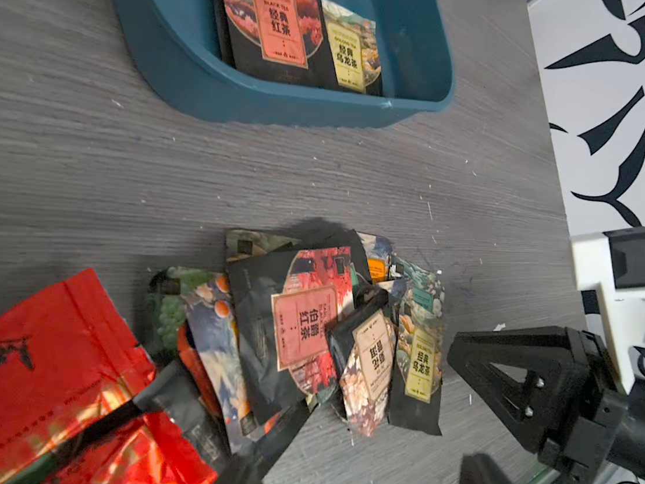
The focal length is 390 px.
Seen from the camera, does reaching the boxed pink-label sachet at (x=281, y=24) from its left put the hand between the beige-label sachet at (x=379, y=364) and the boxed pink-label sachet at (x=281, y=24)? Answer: No
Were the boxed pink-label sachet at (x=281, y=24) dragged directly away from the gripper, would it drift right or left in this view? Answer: Left
